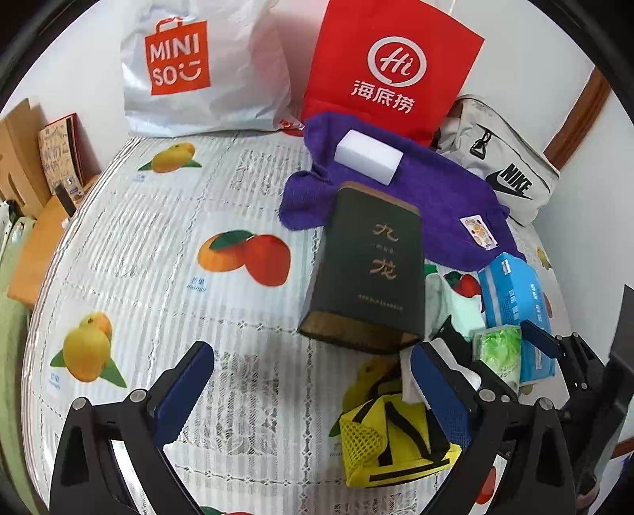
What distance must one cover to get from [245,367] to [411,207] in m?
0.19

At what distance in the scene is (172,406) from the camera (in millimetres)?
66

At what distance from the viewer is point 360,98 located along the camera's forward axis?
11.51 inches

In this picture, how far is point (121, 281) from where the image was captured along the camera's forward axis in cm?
16.7

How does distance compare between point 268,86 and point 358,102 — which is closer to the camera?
point 268,86

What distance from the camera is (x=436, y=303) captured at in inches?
8.11

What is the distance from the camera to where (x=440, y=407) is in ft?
0.24

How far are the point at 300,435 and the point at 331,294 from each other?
10.6cm

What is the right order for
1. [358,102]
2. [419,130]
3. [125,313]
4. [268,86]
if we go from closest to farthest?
[125,313] < [268,86] < [358,102] < [419,130]

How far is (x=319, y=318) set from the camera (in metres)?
0.15

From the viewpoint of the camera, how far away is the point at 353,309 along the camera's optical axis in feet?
0.45

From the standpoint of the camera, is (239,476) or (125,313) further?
(125,313)

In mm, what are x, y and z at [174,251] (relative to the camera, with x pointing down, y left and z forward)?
(-21, 125, 194)

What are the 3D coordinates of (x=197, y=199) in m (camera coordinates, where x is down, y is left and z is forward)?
(-0.078, 0.121, 0.225)

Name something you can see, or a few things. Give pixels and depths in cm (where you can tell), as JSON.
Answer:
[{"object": "bare desk", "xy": [159, 222], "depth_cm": 20.3}, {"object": "yellow mesh bag", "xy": [388, 440]}]

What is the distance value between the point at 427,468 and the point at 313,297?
0.16m

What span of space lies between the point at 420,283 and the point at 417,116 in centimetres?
30.7

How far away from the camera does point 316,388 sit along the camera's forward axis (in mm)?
169
